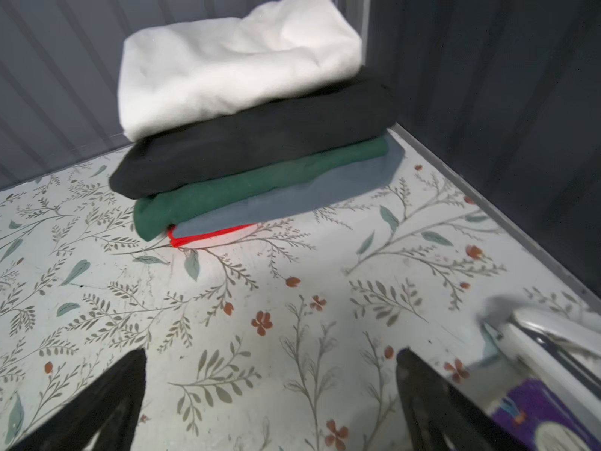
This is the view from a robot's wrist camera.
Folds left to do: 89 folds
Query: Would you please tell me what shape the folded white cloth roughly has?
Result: It is roughly rectangular with soft, rounded edges.
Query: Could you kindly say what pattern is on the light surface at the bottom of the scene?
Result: It has a botanical pattern of leafy stems and small reddish-orange flowers.
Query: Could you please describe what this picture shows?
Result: A stack of folded fabric in white, black, green and grey-blue, with a bit of red at the bottom, sits on a floral-patterned surface beside dark ridged walls, with dark gripper fingers at the lower edge and a partly visible purple item at the lower right.
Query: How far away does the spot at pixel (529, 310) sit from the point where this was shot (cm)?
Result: 17 cm.
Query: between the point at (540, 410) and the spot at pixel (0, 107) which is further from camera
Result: The spot at pixel (0, 107).
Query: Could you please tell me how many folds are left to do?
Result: There are 89 folds left to do.
